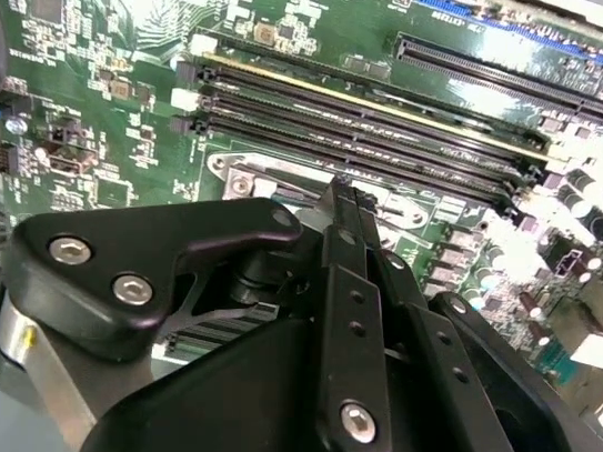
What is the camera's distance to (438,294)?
119 mm

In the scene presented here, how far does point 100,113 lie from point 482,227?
178 mm

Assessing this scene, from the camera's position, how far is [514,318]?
9.08 inches

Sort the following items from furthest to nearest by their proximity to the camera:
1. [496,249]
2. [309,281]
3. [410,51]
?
[496,249] → [410,51] → [309,281]

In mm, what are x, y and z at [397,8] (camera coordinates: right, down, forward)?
(35, -80, 163)

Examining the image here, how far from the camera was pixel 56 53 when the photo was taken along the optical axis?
0.177 metres

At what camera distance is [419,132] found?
0.598ft

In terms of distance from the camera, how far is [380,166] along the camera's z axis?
0.617ft

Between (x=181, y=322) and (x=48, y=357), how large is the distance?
29 millimetres

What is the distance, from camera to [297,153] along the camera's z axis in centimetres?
19.2

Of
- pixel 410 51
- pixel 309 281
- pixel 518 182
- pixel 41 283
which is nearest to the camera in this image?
pixel 41 283

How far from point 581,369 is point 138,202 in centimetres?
24.2

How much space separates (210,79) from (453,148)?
4.01 inches

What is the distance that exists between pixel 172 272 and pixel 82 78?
140mm

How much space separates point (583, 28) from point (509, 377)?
82 millimetres

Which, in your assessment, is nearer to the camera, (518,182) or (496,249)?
(518,182)

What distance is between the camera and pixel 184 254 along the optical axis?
0.086 meters

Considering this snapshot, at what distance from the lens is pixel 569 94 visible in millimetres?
166

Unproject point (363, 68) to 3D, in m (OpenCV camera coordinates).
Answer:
(0.024, -0.062, 0.174)

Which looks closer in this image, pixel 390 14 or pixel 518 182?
pixel 390 14

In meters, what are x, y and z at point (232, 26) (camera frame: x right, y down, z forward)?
(-0.026, -0.076, 0.169)

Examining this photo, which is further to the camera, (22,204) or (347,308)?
(22,204)

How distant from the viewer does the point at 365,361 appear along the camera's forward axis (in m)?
0.074
